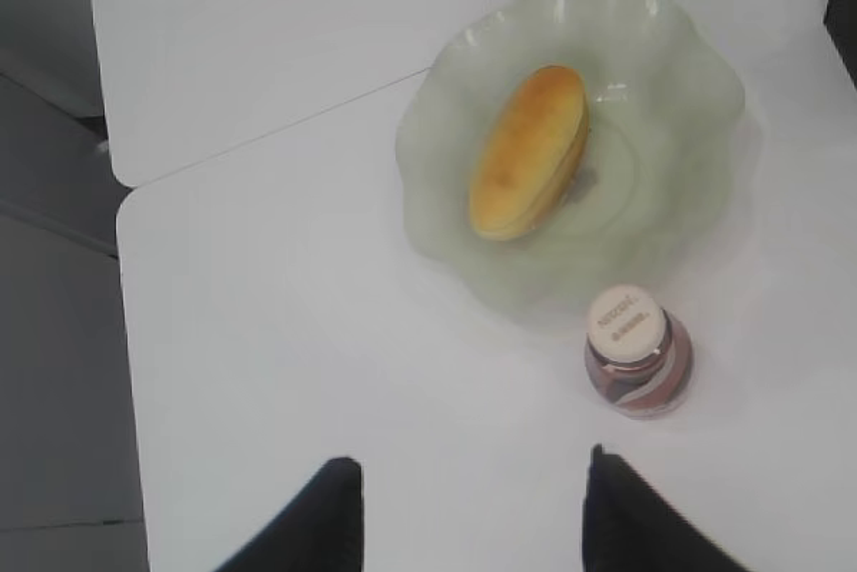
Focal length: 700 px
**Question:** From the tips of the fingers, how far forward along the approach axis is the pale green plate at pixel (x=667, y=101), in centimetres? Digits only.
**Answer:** 38.1

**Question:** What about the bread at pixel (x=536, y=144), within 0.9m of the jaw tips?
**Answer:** Yes.

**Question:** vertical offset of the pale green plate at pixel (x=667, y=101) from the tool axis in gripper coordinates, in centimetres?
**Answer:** 4.0 up

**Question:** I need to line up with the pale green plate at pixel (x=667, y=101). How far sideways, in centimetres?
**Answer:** 13.0 to the right

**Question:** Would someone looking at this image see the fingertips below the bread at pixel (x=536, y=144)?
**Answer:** Yes.

